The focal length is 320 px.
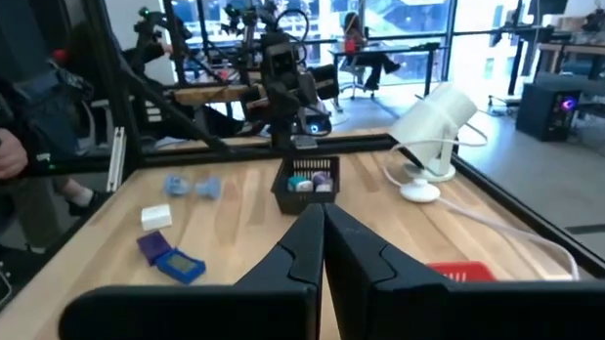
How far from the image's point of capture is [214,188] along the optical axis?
610 millimetres

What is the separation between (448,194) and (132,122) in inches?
27.25

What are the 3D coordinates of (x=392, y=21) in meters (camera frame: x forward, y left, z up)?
(4.235, -1.211, 2.011)

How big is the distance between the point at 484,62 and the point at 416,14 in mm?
1187

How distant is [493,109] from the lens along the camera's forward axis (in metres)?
3.590

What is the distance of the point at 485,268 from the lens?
0.335 m

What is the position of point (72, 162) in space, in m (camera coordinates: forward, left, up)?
(0.761, 0.566, 0.018)

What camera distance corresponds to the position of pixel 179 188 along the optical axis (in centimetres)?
62.0

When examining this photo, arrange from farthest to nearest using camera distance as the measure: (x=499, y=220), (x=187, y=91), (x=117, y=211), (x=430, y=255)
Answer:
(x=187, y=91)
(x=117, y=211)
(x=499, y=220)
(x=430, y=255)

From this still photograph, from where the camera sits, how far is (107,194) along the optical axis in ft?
2.111

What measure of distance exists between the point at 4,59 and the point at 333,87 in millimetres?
3236

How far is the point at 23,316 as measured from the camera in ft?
1.215

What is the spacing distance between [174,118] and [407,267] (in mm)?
738

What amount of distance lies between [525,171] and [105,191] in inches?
107.43

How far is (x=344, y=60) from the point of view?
13.039ft

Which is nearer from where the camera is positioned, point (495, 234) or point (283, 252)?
point (283, 252)

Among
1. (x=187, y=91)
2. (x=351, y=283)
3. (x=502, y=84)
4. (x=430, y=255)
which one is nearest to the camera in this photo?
(x=351, y=283)

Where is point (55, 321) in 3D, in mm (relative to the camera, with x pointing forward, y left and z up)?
(361, 287, -177)

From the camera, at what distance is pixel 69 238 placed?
50.6 centimetres

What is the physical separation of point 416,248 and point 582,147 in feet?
10.668

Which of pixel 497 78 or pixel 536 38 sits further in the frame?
pixel 497 78

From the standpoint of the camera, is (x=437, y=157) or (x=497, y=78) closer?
(x=437, y=157)

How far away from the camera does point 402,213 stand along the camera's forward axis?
53.8cm
